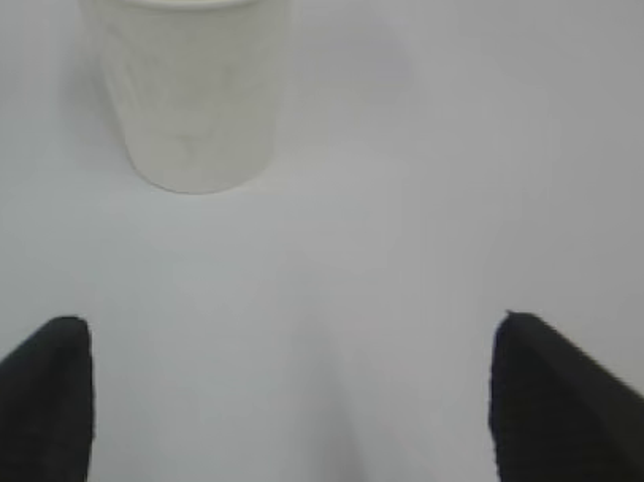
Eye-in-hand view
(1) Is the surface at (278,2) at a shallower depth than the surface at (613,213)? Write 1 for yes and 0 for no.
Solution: 1
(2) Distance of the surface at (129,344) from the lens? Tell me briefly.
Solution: Around 8.9 in.
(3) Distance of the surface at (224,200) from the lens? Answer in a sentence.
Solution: It's 10.4 in away.
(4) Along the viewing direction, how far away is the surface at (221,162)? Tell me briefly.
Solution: Somewhere near 10.0 in.
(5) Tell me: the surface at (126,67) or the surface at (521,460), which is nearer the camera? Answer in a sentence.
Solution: The surface at (521,460) is the nearer one.
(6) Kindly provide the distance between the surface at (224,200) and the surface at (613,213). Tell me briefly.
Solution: Close to 5.1 in.
